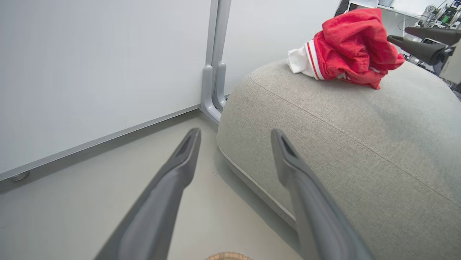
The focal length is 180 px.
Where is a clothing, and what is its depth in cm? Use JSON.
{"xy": [349, 43], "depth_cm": 31.7}
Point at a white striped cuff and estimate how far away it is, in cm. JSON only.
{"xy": [303, 59], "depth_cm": 38.2}
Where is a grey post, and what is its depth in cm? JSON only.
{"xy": [216, 72], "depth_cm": 68.9}
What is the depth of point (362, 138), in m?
0.289
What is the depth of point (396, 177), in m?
0.258
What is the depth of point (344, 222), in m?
0.064
